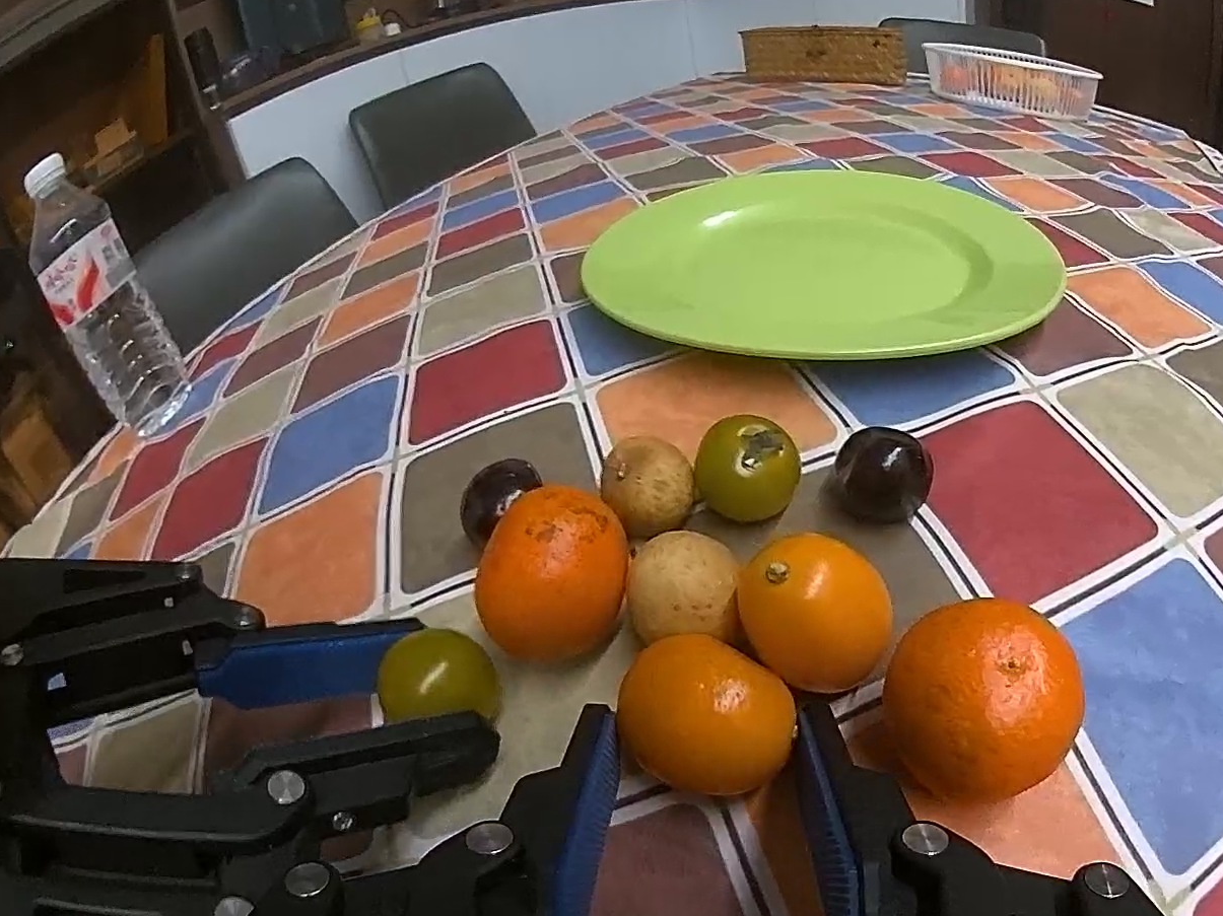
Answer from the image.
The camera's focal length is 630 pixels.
**A cursor meant for the small orange at 987,693 was placed on the fruit at 704,720 by mistake. Which direction, as seen in this photo, corrects it: right or left?**
right

**After turning the image 90 degrees counterclockwise, is the fruit at 704,720 above or below the small orange at 987,693?**
below

**If a marble started at the white basket at 975,74 and rolled straight toward the left edge of the photo, would it cross the photo's centre line?**
yes

